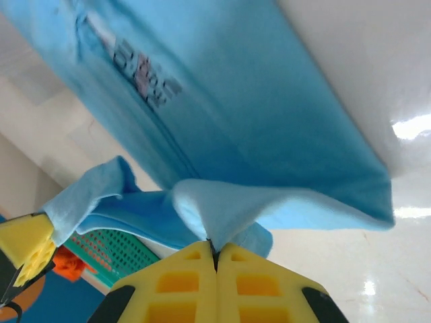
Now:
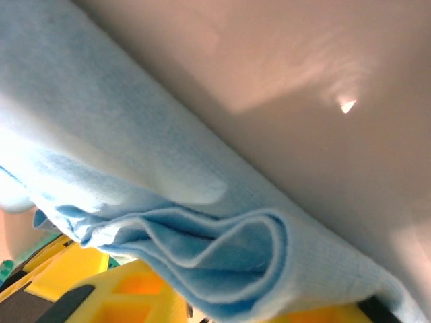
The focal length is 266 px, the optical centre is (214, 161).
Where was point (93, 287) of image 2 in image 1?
on the gripper
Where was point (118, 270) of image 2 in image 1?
on the gripper
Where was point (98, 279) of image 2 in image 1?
on the gripper
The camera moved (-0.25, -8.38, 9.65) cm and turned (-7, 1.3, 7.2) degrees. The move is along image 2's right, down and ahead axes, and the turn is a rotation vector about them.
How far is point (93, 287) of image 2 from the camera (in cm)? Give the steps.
Same point in image 1: it moves with the camera, so can't triangulate
Depth by eye ≈ 6.1 cm
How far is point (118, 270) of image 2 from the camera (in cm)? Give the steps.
Same point in image 1: it moves with the camera, so can't triangulate
Depth by eye ≈ 7.0 cm
